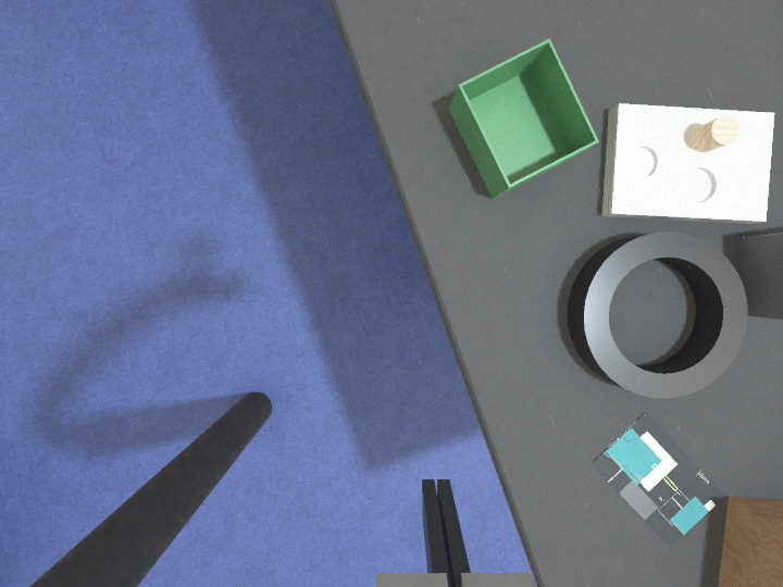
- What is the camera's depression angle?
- approx. 87 deg
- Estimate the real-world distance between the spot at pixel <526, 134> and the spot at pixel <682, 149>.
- approx. 102 mm
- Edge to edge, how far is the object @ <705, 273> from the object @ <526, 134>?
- approx. 65 mm
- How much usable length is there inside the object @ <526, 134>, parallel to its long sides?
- approx. 65 mm
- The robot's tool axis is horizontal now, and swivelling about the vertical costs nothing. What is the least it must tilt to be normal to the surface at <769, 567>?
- approx. 0 deg
